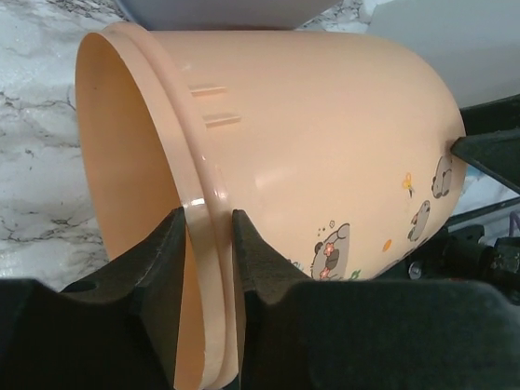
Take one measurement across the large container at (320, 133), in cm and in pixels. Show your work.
Actual span ≈ 27.9 cm
Edges: (103, 236), (433, 69)
Apparent span = sqrt((433 - 103)^2 + (236 - 69)^2) = 370 px
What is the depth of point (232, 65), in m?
0.17
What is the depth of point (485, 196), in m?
0.65
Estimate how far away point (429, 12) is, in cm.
43.2
